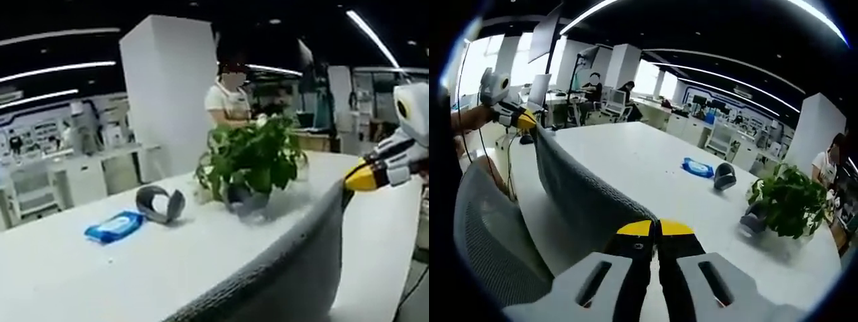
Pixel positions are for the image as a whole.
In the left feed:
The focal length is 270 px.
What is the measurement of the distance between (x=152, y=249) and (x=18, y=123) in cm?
596.9

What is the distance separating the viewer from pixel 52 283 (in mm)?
483

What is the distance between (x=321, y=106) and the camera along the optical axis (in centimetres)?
205.1

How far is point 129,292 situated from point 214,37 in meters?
4.63

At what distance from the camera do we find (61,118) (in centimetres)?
538.8

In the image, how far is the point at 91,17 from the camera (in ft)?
10.31

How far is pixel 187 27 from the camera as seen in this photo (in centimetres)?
362.4

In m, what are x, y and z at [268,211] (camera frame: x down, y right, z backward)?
(0.157, 0.176, -0.847)

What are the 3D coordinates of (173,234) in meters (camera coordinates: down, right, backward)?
(0.206, -0.115, -0.730)

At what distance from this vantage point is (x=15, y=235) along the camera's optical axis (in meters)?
0.78

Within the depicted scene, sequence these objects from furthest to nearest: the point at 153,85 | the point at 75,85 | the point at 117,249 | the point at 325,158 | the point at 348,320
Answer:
the point at 75,85, the point at 153,85, the point at 325,158, the point at 117,249, the point at 348,320

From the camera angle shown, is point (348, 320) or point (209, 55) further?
point (209, 55)

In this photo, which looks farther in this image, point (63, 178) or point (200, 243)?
point (63, 178)

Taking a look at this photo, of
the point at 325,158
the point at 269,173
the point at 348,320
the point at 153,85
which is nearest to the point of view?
the point at 348,320

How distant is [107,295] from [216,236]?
33.2cm

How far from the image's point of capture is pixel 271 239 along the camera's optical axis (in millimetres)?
655

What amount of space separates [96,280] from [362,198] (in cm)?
90.6

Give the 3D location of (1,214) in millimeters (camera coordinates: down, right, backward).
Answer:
(437, -2079, -1989)

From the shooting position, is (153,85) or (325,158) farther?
(153,85)

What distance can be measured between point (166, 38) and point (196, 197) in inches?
123.47

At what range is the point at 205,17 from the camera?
380.3 centimetres

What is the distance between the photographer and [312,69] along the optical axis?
2051mm

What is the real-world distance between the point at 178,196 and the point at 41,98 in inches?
232.25
